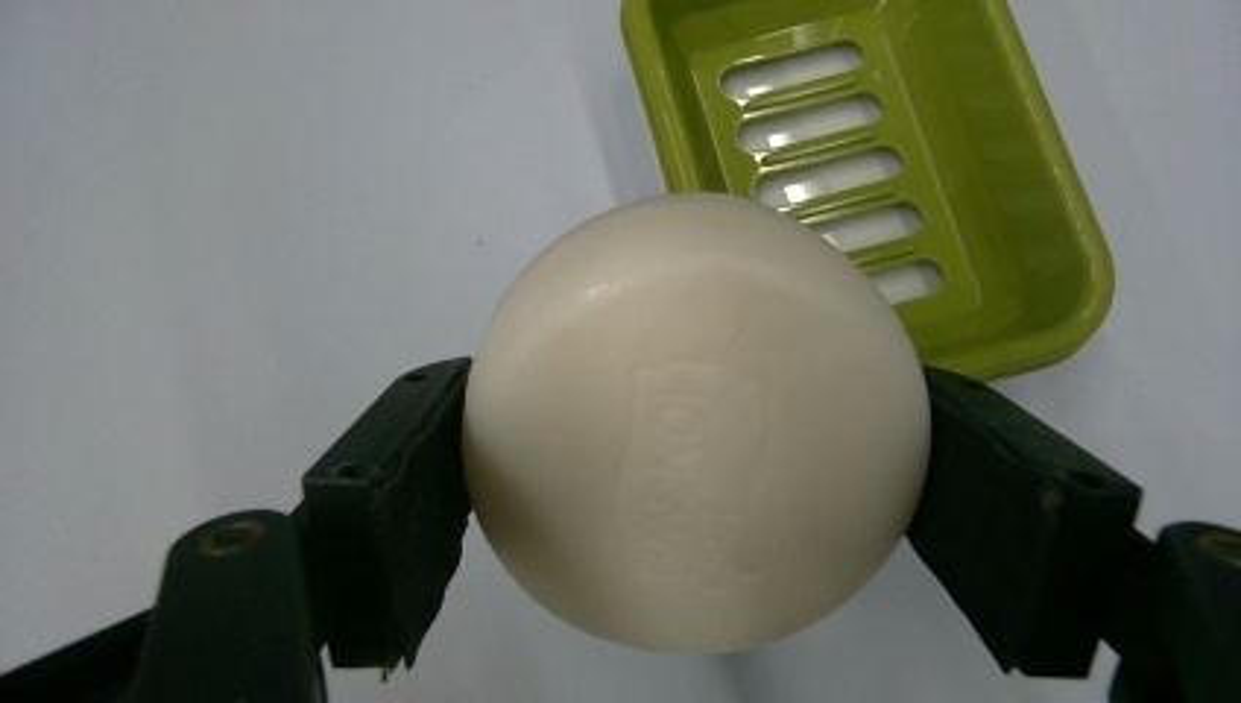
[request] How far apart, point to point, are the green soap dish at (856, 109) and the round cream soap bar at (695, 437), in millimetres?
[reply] I get 146 mm.
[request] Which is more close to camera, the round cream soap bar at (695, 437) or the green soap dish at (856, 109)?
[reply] Going with the round cream soap bar.
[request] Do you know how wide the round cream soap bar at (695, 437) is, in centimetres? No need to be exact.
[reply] Around 6 cm, I'd say.
